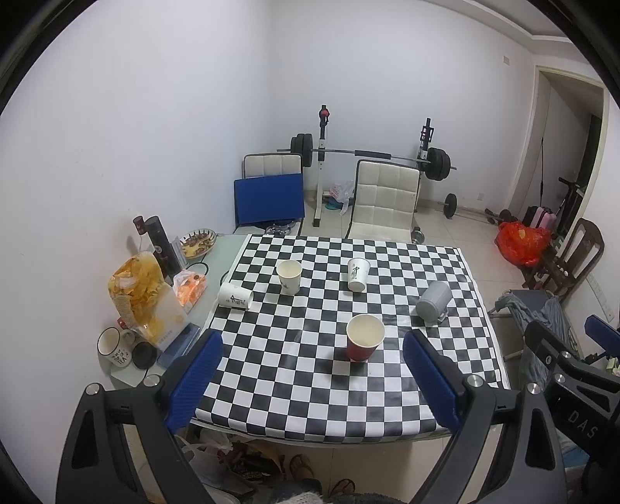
Q: Where along the depth axis is the red cup located at 364,337, counting from the camera (cm)? Number only.
A: 49.8
Q: Could you estimate how far the point at 475,123 is from the camera (cm)? Number only.
A: 179.6
Q: Give me the depth of the snack bag located at 140,295. Answer in cm. Number only.
A: 44.2
Q: Next: the grey ribbed mug located at 434,299 or the checkered tablecloth located at 295,392, which is closer to the camera?
A: checkered tablecloth
Q: Depth reading at the bowl located at 198,242 (cm)? Number only.
A: 88.3
Q: does the camera sit more than 91 cm from the dark bottle located at 163,246
A: no
